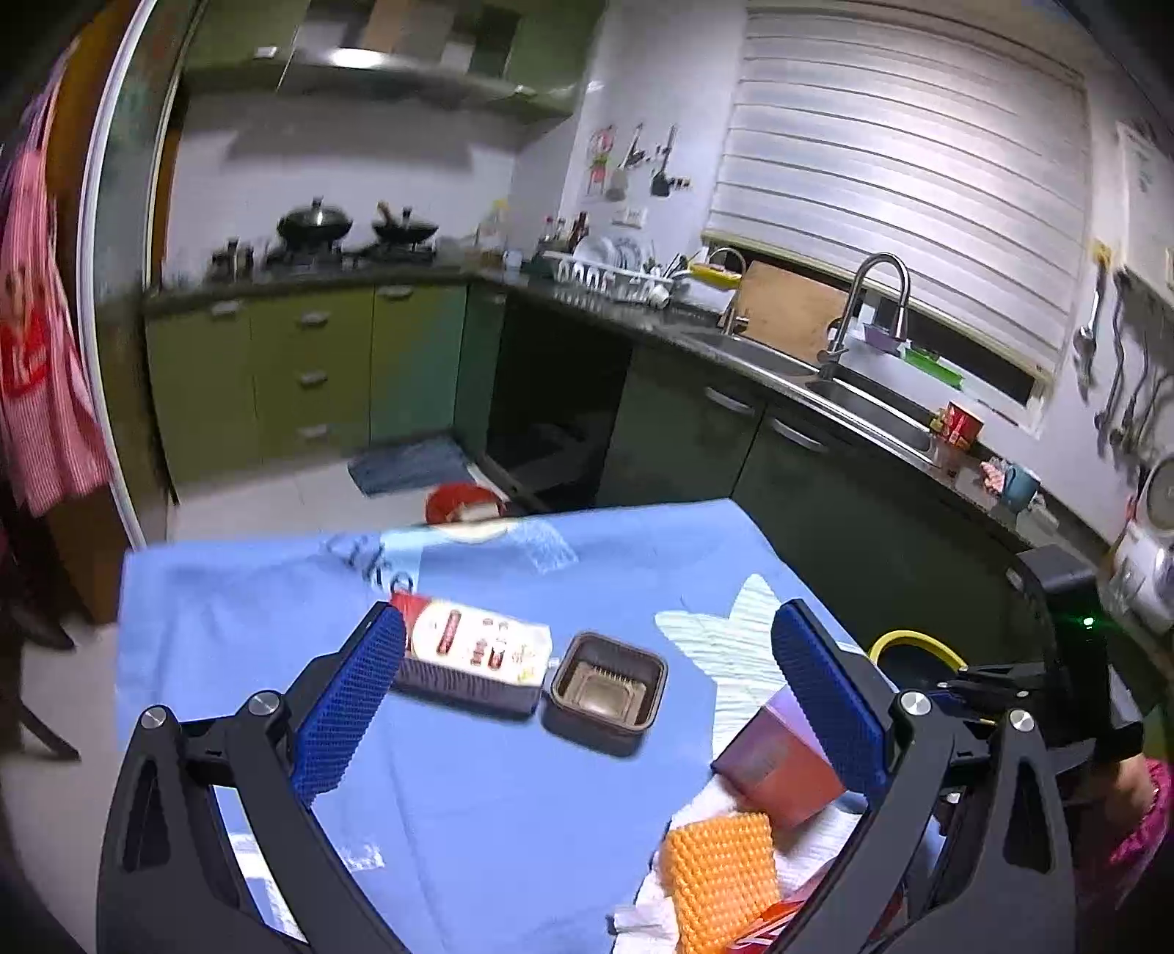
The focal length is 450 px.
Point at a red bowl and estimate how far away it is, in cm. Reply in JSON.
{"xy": [461, 503], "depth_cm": 135.4}
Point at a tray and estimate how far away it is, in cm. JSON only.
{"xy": [604, 690], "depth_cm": 30.7}
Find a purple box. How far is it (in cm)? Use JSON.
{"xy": [777, 764], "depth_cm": 21.8}
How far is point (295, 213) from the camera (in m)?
1.204
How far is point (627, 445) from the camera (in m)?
1.266
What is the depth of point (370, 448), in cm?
174.4
